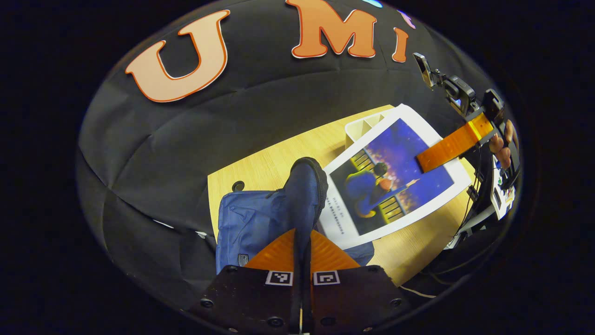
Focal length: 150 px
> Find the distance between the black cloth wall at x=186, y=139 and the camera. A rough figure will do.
Roughly 41cm
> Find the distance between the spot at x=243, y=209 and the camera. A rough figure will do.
Roughly 37cm
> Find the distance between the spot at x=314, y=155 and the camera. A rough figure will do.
Roughly 60cm
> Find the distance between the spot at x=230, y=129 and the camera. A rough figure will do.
Roughly 48cm
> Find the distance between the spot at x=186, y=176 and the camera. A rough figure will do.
Roughly 54cm
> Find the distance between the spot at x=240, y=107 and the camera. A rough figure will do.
Roughly 42cm
